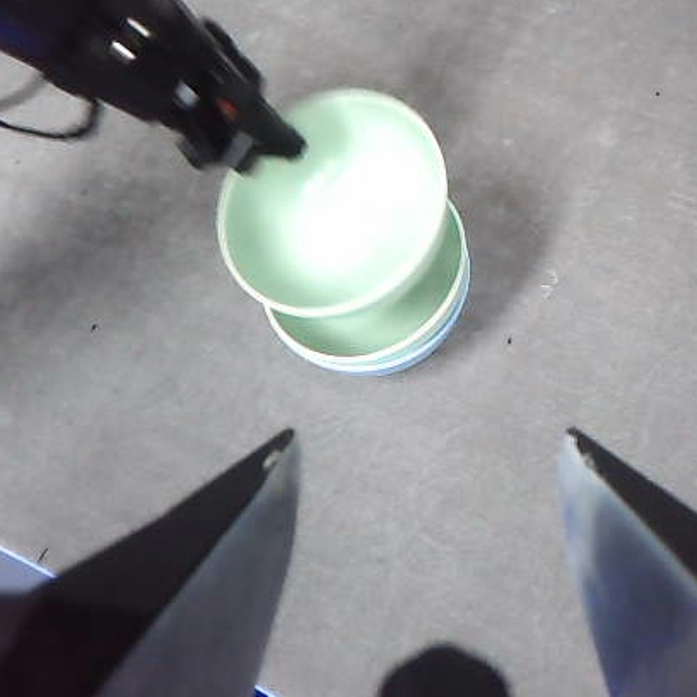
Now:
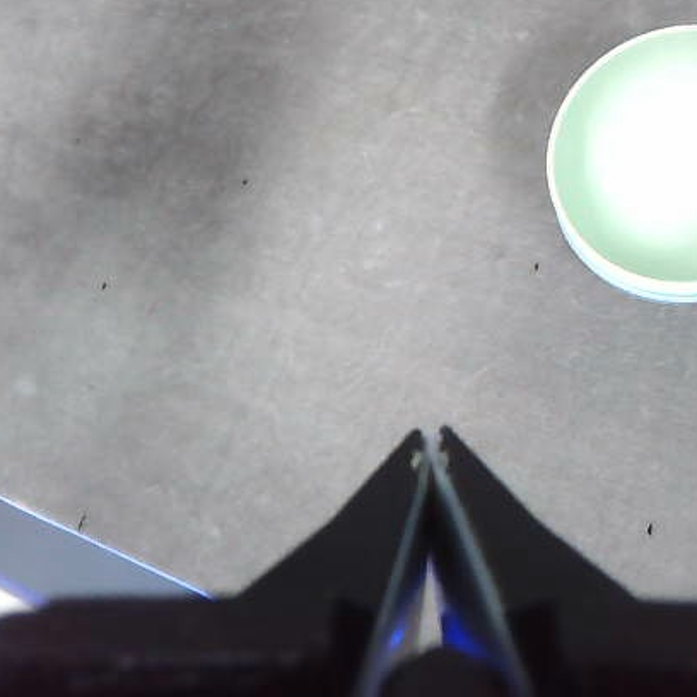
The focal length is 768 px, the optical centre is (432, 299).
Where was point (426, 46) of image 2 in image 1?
hidden
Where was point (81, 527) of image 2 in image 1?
[41, 559]
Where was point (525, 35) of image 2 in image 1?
[510, 141]
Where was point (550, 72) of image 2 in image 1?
[531, 174]
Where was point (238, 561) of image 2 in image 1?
hidden
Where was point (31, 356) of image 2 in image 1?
[11, 387]
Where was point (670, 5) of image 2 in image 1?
[636, 130]
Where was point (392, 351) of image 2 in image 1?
[370, 407]
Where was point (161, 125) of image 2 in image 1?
[168, 185]
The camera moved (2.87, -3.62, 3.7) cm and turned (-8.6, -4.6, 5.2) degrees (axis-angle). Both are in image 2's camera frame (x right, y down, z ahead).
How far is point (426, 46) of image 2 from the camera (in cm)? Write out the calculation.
In image 1: hidden, so can't triangulate
Depth by eye: about 54.0 cm
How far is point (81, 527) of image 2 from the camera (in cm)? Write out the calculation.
In image 1: (41, 559)
Lens distortion: small
With the camera's turn undone = (41, 559) rotated by (8.6, 4.6, -5.2) degrees = (147, 458)
Disparity in y = 458 - 527 = -69 px
Pixels from centre = 458 - 299 = 159 px
Depth = (focal length * move down - pixels from centre * move ahead) / disparity = (768 * (-3.62) - 159 * 3.7) / (-69) = (-2780.16 - 588.3) / (-69) = -3368.46 / (-69) = 48.8 cm
